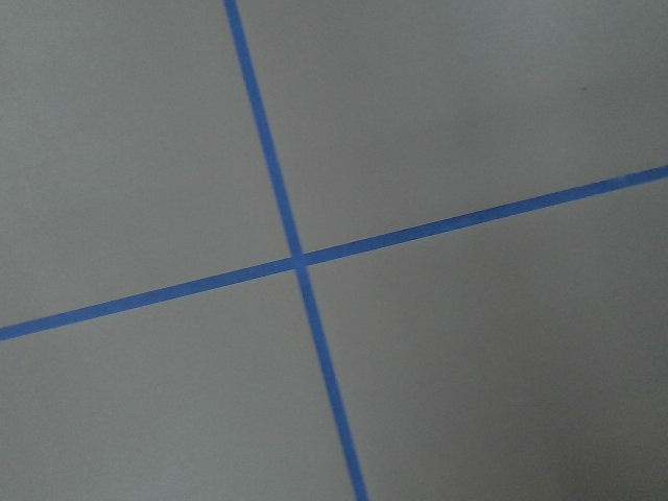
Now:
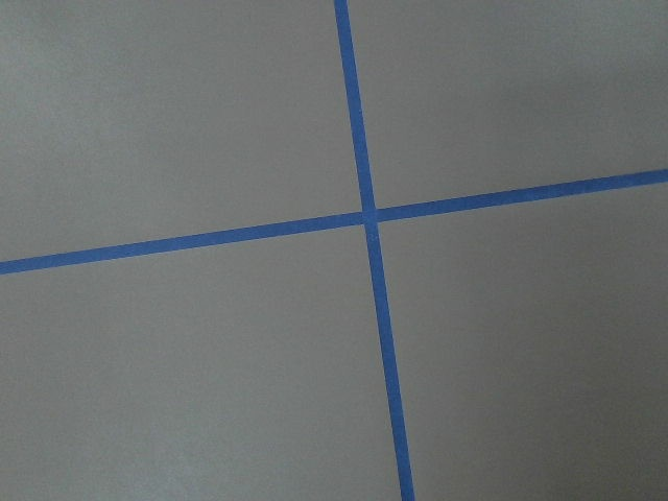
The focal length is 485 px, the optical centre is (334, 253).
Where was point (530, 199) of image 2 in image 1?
[446, 229]
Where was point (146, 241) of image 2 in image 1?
[82, 309]
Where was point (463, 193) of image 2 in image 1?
[384, 230]
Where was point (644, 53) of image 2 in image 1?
[534, 84]
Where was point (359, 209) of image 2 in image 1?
[288, 255]
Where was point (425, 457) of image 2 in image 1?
[377, 483]
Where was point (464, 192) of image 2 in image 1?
[385, 229]
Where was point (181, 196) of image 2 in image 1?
[112, 262]
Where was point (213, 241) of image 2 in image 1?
[149, 302]
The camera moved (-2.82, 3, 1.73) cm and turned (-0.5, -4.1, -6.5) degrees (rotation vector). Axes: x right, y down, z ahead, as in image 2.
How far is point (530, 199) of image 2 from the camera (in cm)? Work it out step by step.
Match in image 1: (446, 229)
Lens distortion: small
Without the rotation = (446, 229) rotated by (0.5, 4.1, 6.5) degrees = (486, 239)
Disparity in x = 486 - 530 = -44 px
Pixels from centre = 486 - 334 = 152 px
Depth = (focal length · move right - pixels from centre · move ahead) / disparity = (485 · (-2.82) - 152 · 1.73) / (-44) = (-1367.7 - 262.96) / (-44) = -1630.66 / (-44) = 37.1 cm
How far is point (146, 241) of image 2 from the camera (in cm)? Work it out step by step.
Match in image 1: (82, 309)
Lens distortion: small
Without the rotation = (82, 309) rotated by (0.5, 4.1, 6.5) degrees = (120, 277)
Disparity in y = 277 - 241 = 36 px
Pixels from centre = 277 - 253 = 24 px
Depth = (focal length · move down - pixels from centre · move ahead) / disparity = (485 · 3 - 24 · 1.73) / 36 = (1455 - 41.52) / 36 = 1413.48 / 36 = 39.3 cm
